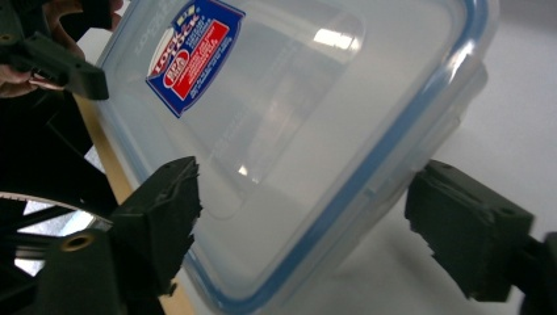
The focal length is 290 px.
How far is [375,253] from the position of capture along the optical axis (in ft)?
0.447

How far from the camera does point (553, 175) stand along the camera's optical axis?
0.117 m

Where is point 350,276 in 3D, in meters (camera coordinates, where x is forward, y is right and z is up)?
(0.138, 0.035, -0.058)

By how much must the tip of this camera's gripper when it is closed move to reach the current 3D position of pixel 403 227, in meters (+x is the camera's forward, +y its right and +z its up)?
(0.022, 0.051, -0.027)

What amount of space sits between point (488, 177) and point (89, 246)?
0.150 metres

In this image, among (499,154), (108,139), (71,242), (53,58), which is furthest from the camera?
(108,139)

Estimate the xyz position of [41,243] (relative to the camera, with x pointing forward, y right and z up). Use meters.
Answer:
(1.054, -0.880, -0.321)

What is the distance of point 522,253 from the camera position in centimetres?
6.2

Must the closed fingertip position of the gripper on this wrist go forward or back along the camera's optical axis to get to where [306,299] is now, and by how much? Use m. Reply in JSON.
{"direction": "forward", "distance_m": 0.029}

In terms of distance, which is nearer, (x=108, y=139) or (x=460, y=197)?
(x=460, y=197)

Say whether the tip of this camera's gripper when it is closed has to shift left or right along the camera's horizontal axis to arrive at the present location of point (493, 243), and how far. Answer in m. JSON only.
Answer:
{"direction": "right", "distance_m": 0.040}

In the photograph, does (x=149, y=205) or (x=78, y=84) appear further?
(x=78, y=84)

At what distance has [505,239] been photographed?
64 mm

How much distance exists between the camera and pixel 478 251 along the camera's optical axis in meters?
0.067

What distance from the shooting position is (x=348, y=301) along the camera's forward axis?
0.440 ft

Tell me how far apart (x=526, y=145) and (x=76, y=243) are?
167 mm

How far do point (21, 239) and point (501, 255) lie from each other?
140.9 cm

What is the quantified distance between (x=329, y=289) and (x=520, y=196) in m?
0.094

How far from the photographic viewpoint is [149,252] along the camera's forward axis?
6.4cm

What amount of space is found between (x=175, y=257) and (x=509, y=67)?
0.557 feet

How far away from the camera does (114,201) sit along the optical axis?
458 mm

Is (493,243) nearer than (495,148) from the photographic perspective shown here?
Yes

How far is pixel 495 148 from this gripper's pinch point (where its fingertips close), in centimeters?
9.3

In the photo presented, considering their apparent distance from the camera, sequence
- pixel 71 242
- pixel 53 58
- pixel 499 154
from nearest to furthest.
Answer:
pixel 71 242 → pixel 499 154 → pixel 53 58

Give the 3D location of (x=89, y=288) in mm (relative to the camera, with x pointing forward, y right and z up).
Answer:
(50, -33, -23)

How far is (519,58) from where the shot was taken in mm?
138
